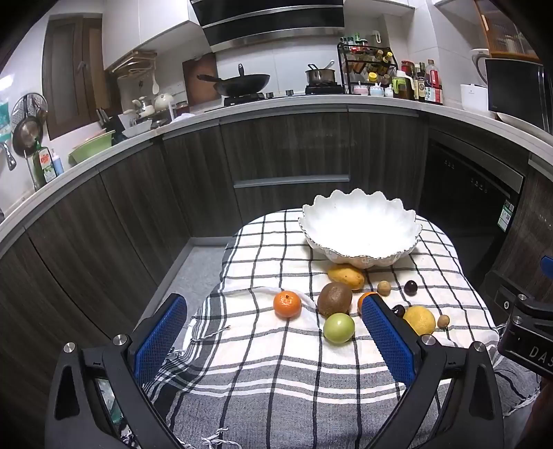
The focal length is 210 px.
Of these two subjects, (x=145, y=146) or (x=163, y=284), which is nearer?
(x=145, y=146)

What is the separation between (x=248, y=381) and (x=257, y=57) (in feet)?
5.456

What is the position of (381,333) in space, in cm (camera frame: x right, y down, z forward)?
(4.9, 4.5, 8.1)

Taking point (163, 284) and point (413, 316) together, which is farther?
point (163, 284)

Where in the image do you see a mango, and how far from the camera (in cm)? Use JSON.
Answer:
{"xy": [346, 276], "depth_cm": 36.9}

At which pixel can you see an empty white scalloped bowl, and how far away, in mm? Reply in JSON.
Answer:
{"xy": [359, 228], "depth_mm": 522}

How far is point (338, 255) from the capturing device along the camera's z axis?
0.373 meters

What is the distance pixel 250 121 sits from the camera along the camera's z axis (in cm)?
87.4

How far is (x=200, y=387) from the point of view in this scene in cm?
25.2

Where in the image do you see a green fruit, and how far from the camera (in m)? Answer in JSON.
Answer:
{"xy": [339, 327], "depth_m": 0.278}

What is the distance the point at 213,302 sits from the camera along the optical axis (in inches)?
15.79

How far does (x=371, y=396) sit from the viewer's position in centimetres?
21.0

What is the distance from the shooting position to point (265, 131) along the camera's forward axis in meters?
0.899

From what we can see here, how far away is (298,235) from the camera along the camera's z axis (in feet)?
1.800

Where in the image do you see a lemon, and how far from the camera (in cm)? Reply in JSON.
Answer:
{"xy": [419, 319], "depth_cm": 24.7}

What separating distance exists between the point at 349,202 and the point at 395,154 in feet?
1.827

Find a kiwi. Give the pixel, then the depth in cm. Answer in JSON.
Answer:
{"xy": [334, 299], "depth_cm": 32.2}

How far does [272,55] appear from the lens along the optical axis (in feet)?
3.491

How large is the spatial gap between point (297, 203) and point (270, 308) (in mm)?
797

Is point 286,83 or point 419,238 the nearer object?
point 419,238

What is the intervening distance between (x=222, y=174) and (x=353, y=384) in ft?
3.450

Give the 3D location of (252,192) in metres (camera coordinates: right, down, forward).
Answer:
(-0.116, -0.225, 1.097)
